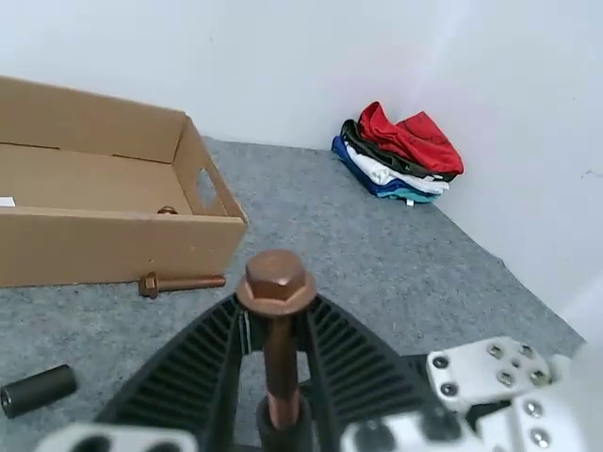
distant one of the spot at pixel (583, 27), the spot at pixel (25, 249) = the spot at pixel (583, 27)
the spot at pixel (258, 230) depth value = 47.2cm
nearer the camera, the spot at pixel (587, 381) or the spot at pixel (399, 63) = the spot at pixel (587, 381)
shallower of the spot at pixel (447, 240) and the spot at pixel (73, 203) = the spot at pixel (73, 203)
